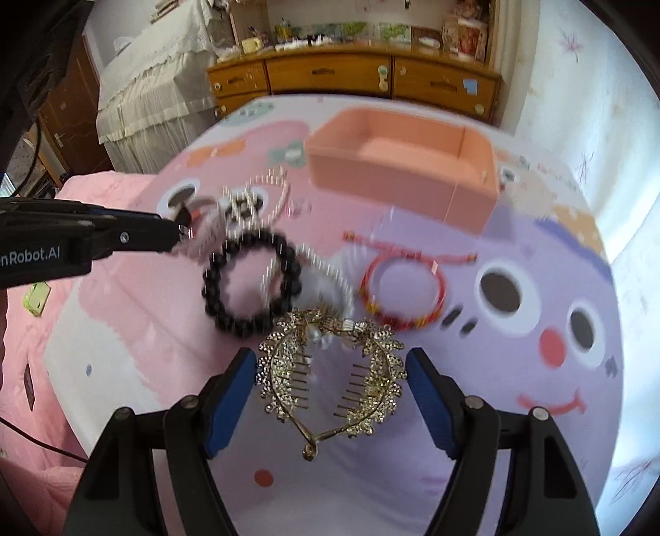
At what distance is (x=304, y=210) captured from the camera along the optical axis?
224mm

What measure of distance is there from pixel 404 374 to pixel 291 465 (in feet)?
0.290

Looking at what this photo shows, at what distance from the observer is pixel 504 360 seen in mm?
139

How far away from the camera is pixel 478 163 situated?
0.733 feet

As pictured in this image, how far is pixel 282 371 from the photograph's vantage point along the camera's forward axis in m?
0.111

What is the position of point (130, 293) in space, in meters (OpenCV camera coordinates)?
(-0.203, 0.010, 0.197)

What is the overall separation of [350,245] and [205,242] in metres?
0.136

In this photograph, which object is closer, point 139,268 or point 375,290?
point 375,290

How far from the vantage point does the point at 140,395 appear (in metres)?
0.146

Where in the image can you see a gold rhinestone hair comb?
[330,371]

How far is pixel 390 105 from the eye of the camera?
35.5cm

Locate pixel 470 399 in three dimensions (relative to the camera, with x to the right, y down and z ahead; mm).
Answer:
(46, 38, 68)

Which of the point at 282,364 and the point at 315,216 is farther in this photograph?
the point at 315,216

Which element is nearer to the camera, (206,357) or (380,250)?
(206,357)

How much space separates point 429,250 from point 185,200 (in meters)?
0.277

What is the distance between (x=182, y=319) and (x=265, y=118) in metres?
0.366

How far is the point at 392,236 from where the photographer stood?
0.200 meters

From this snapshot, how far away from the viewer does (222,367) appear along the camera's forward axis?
15.6cm
